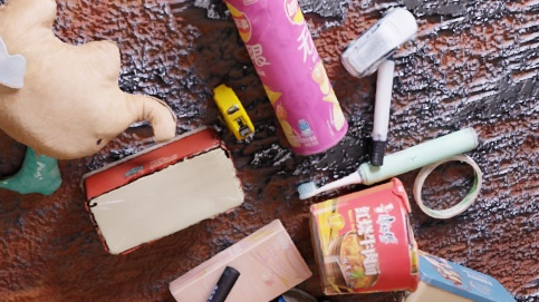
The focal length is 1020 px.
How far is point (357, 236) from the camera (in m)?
1.15
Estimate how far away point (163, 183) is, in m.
1.10
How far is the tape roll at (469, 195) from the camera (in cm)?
125.9
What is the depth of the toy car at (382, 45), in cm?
111.6
